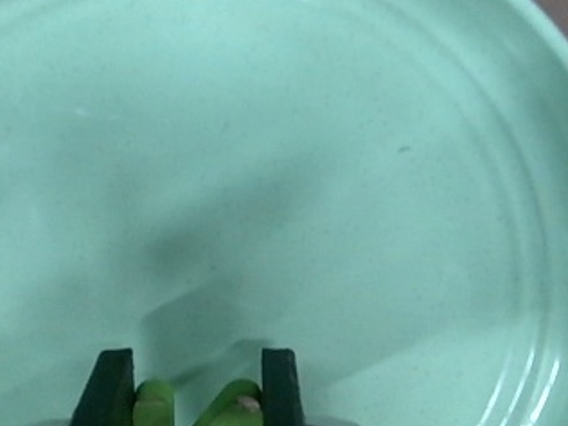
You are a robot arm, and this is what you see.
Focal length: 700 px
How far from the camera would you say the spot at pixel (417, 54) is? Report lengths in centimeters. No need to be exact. About 15 cm.
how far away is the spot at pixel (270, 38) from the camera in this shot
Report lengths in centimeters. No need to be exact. It's 15 cm away.
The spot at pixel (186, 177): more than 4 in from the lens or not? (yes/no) yes
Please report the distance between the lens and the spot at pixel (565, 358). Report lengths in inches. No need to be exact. Roughly 7 in from the viewpoint.
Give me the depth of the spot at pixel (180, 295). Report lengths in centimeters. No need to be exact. 17 cm, roughly.
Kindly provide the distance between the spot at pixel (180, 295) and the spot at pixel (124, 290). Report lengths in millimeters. The distance is about 13 mm.
